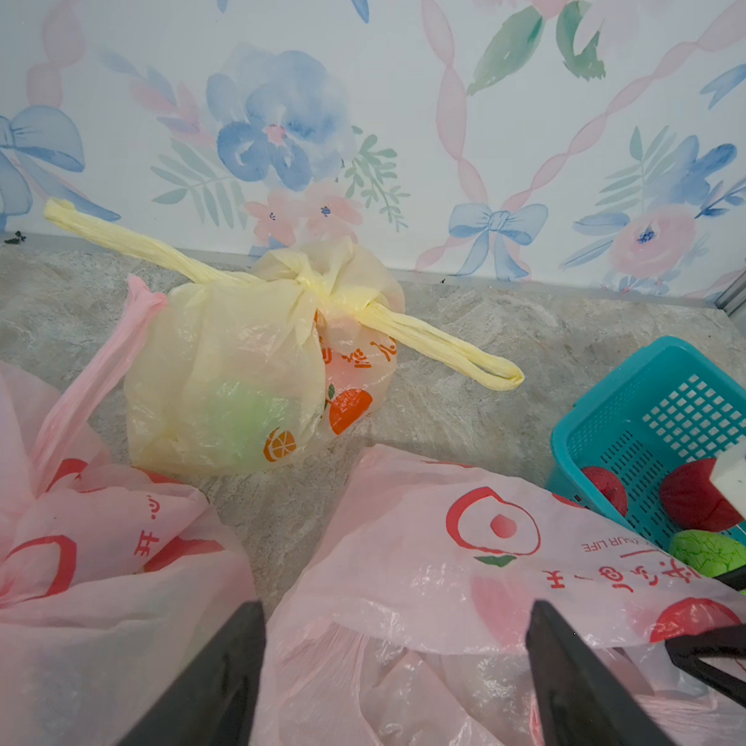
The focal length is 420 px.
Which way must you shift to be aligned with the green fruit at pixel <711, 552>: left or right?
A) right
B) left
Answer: A
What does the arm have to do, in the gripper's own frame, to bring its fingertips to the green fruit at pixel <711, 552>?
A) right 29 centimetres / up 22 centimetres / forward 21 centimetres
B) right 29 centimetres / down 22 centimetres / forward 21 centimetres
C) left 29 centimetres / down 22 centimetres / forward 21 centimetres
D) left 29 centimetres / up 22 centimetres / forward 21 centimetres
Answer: B
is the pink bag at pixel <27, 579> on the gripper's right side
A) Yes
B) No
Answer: B
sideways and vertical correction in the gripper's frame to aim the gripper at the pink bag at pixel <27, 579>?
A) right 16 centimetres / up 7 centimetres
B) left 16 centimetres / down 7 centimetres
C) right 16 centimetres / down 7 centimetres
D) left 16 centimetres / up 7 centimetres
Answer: B
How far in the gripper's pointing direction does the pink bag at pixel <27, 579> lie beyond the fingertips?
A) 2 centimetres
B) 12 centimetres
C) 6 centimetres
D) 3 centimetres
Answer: C
